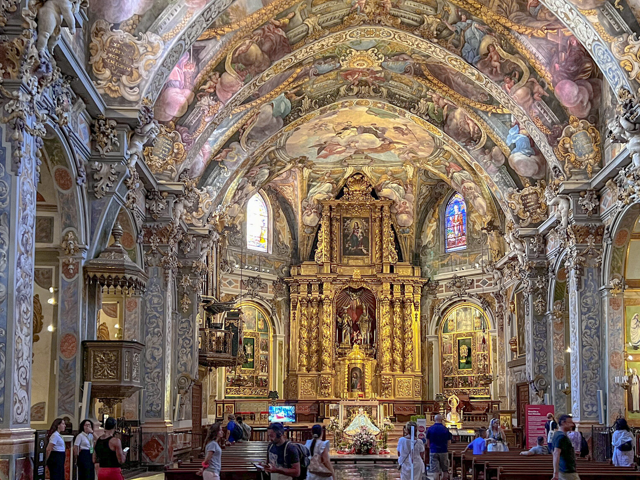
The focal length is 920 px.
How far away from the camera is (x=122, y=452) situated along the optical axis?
33.3 ft

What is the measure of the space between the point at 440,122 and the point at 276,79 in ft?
19.3

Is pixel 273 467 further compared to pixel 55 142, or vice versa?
pixel 55 142

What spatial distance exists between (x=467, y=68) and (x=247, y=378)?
16731 millimetres

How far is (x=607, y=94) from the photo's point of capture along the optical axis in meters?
20.7

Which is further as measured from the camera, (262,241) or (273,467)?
(262,241)

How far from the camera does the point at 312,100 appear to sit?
2792 cm

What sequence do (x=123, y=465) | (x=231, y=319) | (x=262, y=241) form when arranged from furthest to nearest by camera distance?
(x=262, y=241), (x=231, y=319), (x=123, y=465)

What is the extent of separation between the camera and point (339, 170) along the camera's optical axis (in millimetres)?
37153

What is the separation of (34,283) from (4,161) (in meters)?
4.35

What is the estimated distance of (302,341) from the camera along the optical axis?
120 feet

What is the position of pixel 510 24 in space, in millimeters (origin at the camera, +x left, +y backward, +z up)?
(-4431, -21141, 5003)

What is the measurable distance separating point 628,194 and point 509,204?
8.30 metres

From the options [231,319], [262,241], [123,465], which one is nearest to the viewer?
[123,465]

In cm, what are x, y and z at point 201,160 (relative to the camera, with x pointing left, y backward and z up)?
(317, -2472, 214)

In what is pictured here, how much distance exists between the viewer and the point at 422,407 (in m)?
35.9

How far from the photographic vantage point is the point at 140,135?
56.5 feet

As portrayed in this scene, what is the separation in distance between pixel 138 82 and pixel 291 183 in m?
20.1

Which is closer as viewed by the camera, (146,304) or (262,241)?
(146,304)

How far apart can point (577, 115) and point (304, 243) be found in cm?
1856

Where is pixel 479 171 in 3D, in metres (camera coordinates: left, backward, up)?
(-4.89, -28.00, 2.11)

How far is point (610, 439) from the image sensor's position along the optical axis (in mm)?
19200

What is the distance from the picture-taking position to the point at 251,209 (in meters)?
37.0
